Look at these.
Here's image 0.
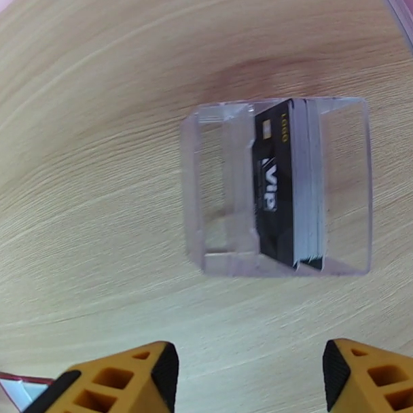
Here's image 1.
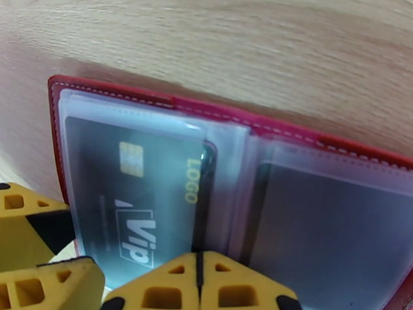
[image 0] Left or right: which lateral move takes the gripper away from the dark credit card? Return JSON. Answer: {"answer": "left"}
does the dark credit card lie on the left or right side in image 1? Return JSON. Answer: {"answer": "left"}
